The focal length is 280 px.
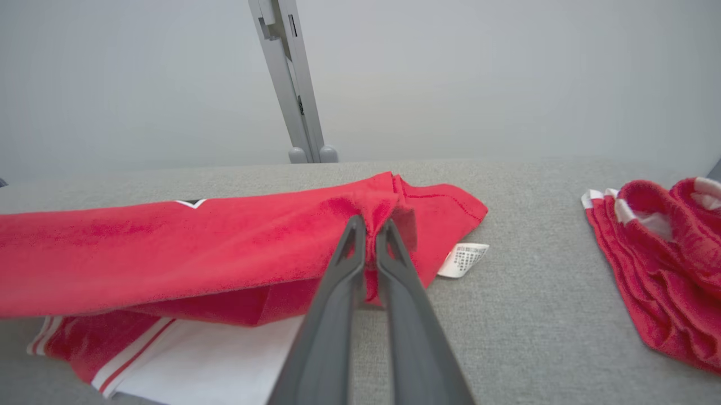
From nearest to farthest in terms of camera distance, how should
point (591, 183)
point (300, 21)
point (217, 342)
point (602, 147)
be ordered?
point (217, 342), point (591, 183), point (300, 21), point (602, 147)

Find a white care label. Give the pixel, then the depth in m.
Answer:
(464, 259), 0.200 m

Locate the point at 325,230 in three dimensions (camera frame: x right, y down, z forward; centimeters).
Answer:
(-1.8, 1.4, 14.2)

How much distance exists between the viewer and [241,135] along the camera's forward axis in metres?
0.64

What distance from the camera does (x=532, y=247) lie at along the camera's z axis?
0.22 metres

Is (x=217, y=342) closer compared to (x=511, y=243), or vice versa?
(x=217, y=342)

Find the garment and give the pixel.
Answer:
(169, 241)

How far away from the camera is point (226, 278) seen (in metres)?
0.13

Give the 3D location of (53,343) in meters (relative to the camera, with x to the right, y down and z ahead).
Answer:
(-0.212, 0.097, 0.178)

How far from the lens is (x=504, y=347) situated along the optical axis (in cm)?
16.5

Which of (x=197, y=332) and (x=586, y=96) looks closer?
(x=197, y=332)

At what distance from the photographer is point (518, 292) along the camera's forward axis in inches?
7.50

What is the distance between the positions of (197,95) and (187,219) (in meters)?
0.53

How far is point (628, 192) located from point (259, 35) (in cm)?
57.8

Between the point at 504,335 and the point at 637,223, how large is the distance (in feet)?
0.45

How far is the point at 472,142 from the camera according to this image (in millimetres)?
617

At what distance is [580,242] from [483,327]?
0.12 meters

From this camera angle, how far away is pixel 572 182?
0.28 metres

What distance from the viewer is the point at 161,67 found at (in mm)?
550
